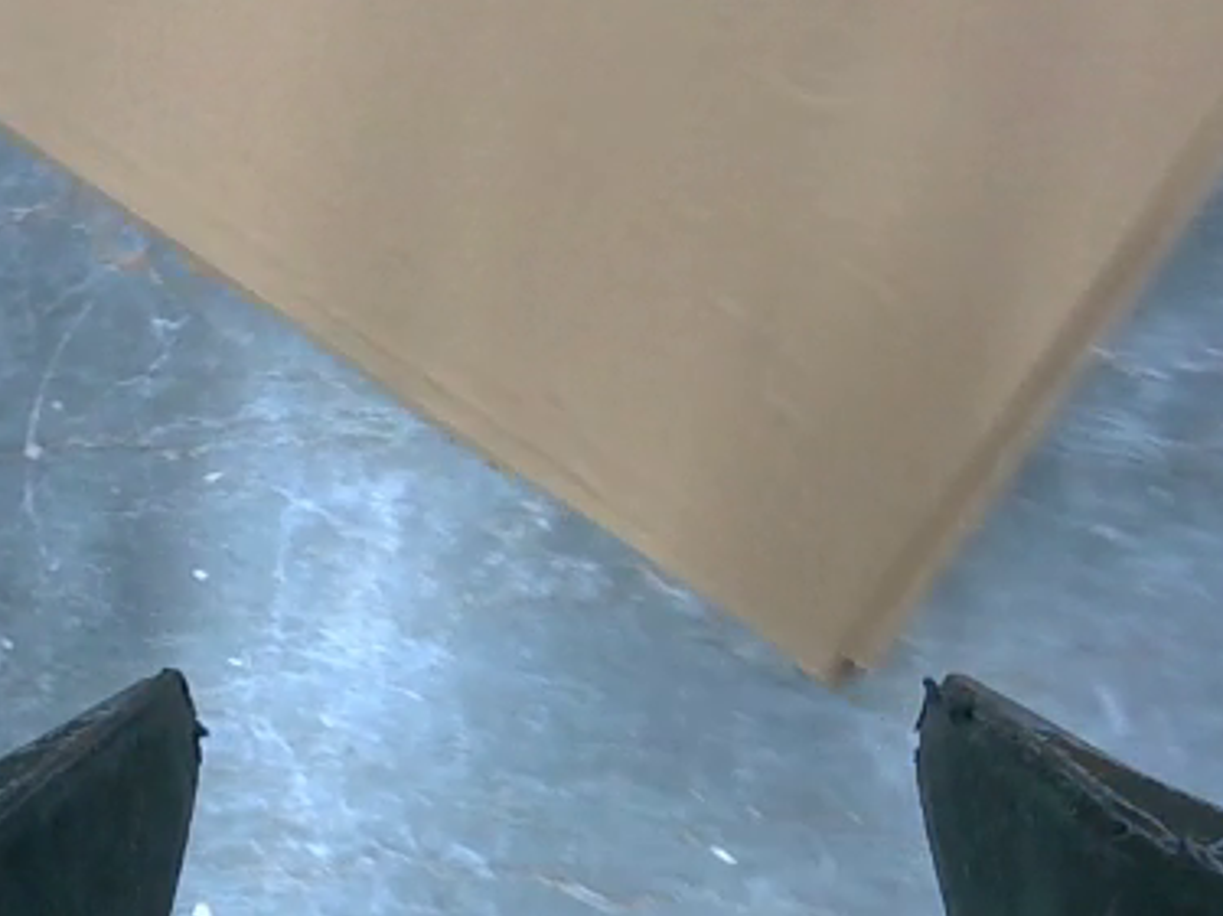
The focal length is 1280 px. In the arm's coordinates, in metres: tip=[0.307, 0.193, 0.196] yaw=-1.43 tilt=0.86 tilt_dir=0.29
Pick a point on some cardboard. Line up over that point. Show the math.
Cardboard: pixel (722, 141)
Spot straight below the gripper: (677, 603)
Error right in the image ≈ 0.014 m
Error up in the image ≈ 0.099 m
Image right, in the arm's axes = (cos(yaw), sin(yaw)) = (cos(-1.43), sin(-1.43)) = (0.140, -0.990)
Image up, in the arm's axes = (-sin(yaw), cos(yaw)) = (0.990, 0.140)
Move = error right × image right + error up × image up = 0.014 × (0.140, -0.990) + 0.099 × (0.990, 0.140) = (0.100, 0.000) m
Goal = tip + move = (0.307, 0.193) + (0.100, 0.000) = (0.407, 0.193) m
Length of the move = √(0.100² + 0.000²) = 0.100 m
Lined up to begin with (within 0.02 m)? 0.100 ≥ 0.02, so no
